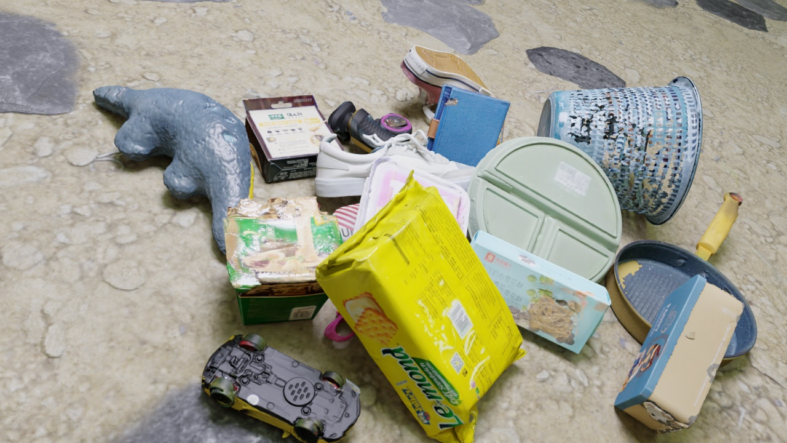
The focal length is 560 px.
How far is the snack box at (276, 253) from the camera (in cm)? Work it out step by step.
Edge pixels: (283, 197), (283, 321)
Actual span parallel to the image plane ≈ 13.2 cm
Apparent span = 321 − 197 = 124 px
Distance = focal length × actual span ÷ apparent span = 560 × 13.2 ÷ 124 = 59.6 cm
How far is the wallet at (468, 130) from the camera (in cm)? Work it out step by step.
Edge pixels: (477, 93), (457, 162)
Actual span parallel to the image plane ≈ 10.9 cm
Apparent span = √((477 − 457)² + (162 − 93)²) = 72 px
Distance = focal length × actual span ÷ apparent span = 560 × 10.9 ÷ 72 = 84.8 cm
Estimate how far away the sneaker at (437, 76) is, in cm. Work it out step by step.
Edge pixels: (400, 64), (493, 96)
Actual span parallel to the image plane ≈ 17.1 cm
Apparent span = √((493 − 400)² + (96 − 64)²) = 98 px
Distance = focal length × actual span ÷ apparent span = 560 × 17.1 ÷ 98 = 97.7 cm
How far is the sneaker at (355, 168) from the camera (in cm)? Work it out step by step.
Edge pixels: (315, 176), (471, 167)
Actual span parallel to the image plane ≈ 21.3 cm
Apparent span = √((471 − 315)² + (176 − 167)²) = 156 px
Distance = focal length × actual span ÷ apparent span = 560 × 21.3 ÷ 156 = 76.5 cm
